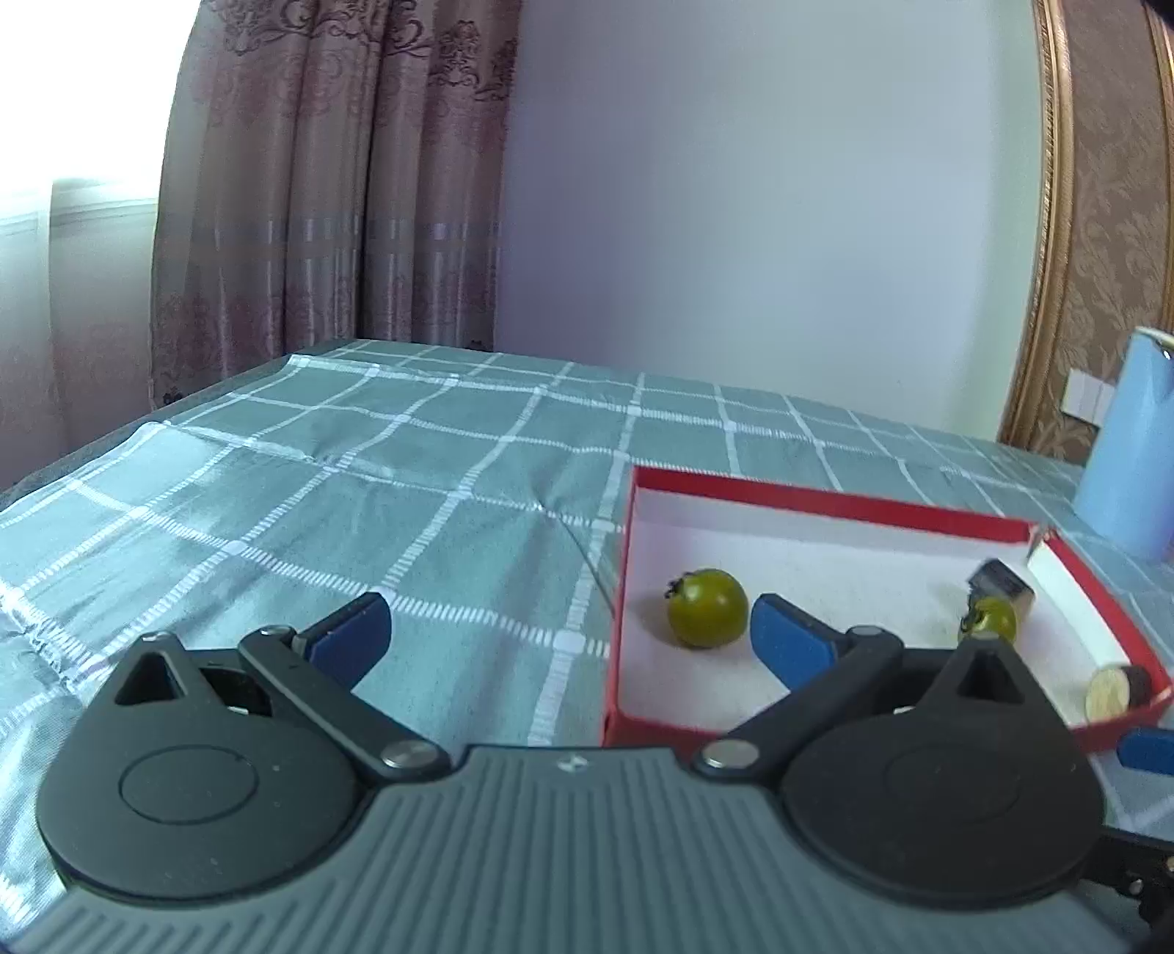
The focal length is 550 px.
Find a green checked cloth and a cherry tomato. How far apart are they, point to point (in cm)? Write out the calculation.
Green checked cloth: pixel (462, 485), depth ≈ 34.3 cm
Cherry tomato: pixel (706, 601), depth ≈ 21.6 cm
Difference in the image plane ≈ 13.2 cm
Depth difference = 34.3 − 21.6 = 12.7 cm
Straight-line distance = √(difference in the image plane² + depth difference²) = √(13.2² + 12.7²) = 18.3 cm
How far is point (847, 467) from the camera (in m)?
0.452
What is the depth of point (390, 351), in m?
0.650
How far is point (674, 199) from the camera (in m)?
1.088
